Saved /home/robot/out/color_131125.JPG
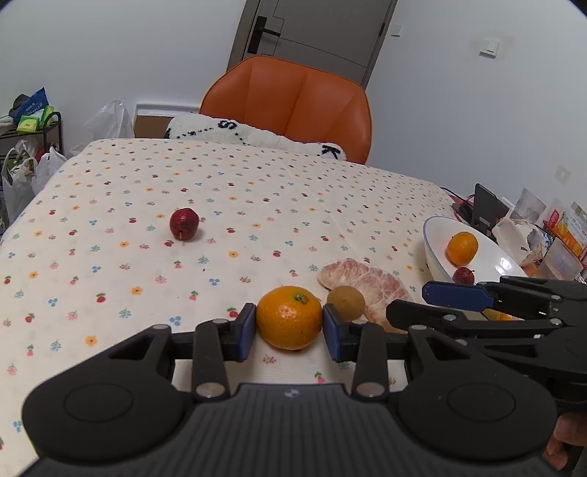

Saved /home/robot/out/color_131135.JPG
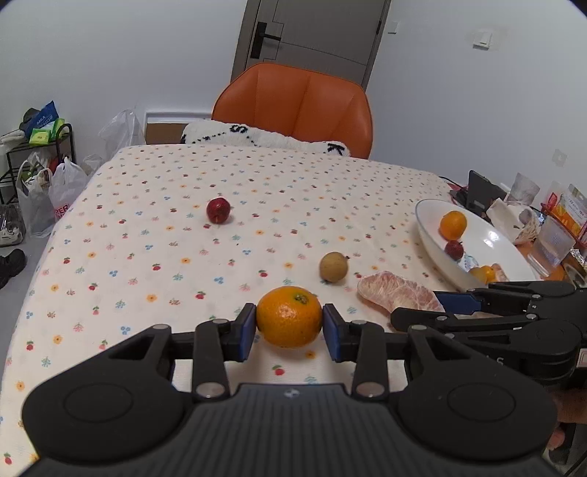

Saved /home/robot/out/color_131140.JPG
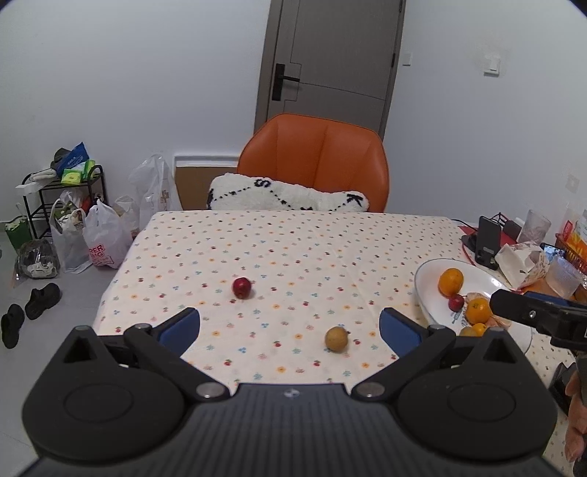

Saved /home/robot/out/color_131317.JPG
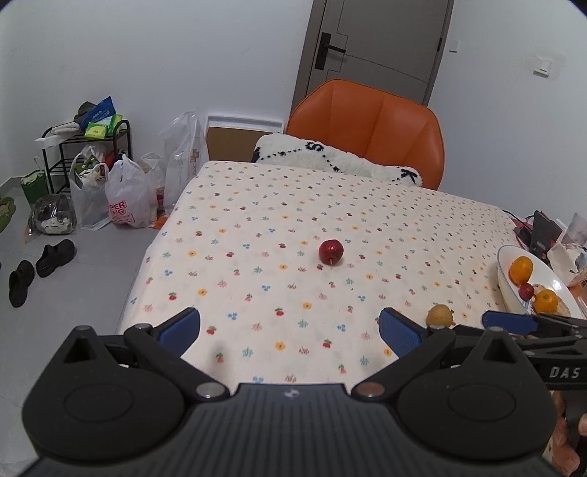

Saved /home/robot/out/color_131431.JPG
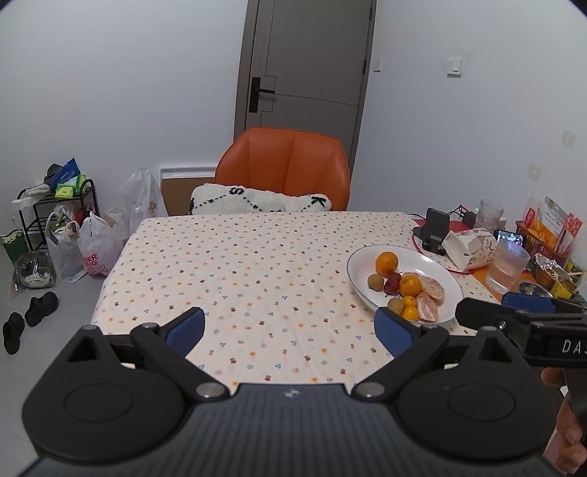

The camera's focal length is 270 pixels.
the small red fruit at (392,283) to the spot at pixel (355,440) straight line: 404 mm
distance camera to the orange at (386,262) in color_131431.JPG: 450 mm
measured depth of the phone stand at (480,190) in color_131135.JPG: 472 mm
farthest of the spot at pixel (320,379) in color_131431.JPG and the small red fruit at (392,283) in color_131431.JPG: the small red fruit at (392,283) in color_131431.JPG
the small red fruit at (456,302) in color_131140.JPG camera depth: 329 mm
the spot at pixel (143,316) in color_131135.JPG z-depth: 166 mm
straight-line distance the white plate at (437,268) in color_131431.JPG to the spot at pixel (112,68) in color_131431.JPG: 1951 mm
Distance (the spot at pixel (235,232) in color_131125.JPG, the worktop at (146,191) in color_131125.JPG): 109 mm
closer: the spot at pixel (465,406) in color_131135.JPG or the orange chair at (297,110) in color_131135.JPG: the spot at pixel (465,406) in color_131135.JPG
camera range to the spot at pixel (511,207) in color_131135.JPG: 396 mm
